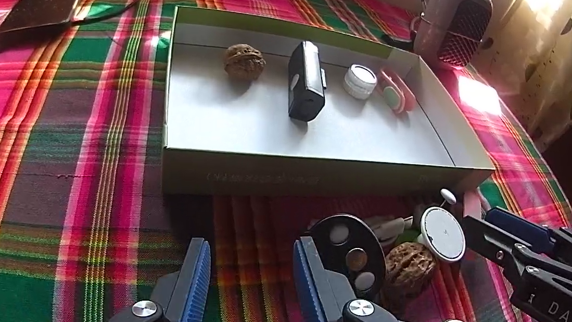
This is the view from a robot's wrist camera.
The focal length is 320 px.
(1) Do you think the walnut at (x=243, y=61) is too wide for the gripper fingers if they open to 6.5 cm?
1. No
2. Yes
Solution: 1.
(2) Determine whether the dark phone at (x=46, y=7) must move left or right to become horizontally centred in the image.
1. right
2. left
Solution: 1.
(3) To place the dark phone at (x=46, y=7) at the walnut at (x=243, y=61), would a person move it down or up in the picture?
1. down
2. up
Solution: 1.
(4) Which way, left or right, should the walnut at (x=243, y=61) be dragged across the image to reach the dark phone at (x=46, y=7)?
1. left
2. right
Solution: 1.
